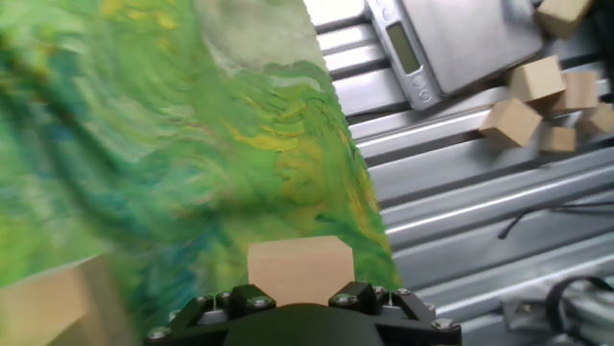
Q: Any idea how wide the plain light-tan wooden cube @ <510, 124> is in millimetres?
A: The physical width of the plain light-tan wooden cube @ <510, 124> comes out to 37 mm.
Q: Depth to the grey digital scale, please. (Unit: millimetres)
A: The estimated depth of the grey digital scale from the camera is 357 mm.
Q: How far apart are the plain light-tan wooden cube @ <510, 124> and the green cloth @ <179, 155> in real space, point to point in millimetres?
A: The real-world distance between the plain light-tan wooden cube @ <510, 124> and the green cloth @ <179, 155> is approximately 272 mm.
